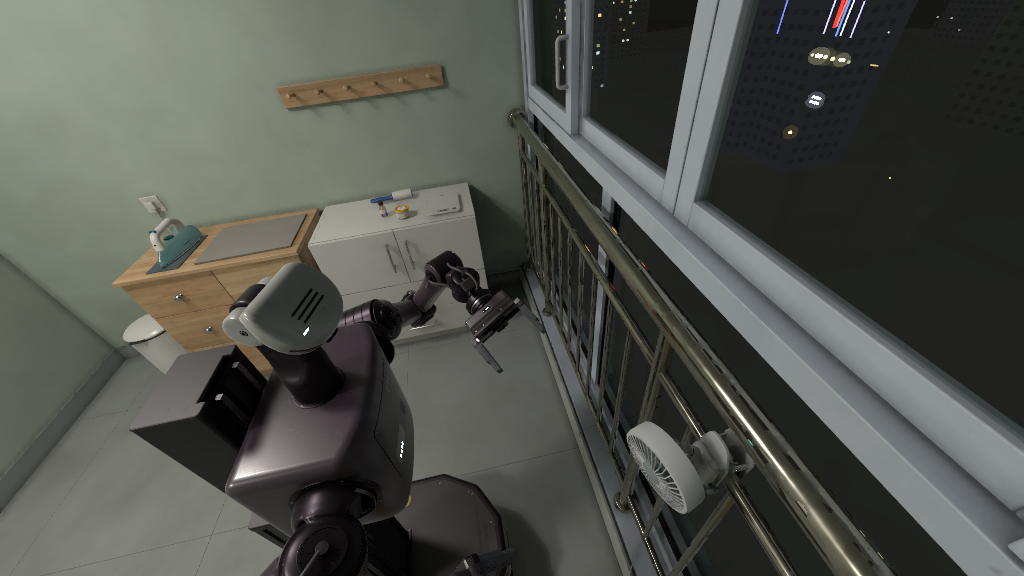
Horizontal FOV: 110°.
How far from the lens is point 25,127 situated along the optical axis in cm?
157.1

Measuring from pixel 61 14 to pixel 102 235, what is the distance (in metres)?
1.024

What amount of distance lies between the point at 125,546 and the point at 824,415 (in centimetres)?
245.9

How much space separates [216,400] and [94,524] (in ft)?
6.538

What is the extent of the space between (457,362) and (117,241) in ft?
6.327

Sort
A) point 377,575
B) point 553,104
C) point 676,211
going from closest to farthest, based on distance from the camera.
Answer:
point 676,211, point 377,575, point 553,104

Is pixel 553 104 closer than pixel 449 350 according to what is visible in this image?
Yes

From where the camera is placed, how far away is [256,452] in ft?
1.663

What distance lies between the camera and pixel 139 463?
5.902 ft

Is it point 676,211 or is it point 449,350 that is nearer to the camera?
point 676,211

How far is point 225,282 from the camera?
170.9 centimetres

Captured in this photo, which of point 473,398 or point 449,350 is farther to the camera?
point 449,350

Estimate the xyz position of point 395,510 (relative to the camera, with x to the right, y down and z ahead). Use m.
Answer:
(-0.205, 0.391, 0.634)

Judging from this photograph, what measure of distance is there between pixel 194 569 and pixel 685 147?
223.6 centimetres

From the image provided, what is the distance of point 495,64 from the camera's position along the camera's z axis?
5.763ft

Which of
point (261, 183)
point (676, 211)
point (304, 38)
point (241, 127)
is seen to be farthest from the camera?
point (261, 183)

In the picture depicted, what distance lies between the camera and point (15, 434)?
5.859ft

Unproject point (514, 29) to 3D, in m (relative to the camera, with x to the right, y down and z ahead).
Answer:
(0.012, -1.205, 1.684)

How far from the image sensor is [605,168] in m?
1.058

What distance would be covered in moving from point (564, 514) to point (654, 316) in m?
1.116

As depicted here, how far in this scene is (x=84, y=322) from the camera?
2188 mm

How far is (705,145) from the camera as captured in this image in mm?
668

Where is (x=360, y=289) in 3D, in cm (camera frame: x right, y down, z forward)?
(-79.6, 0.8, 189.7)
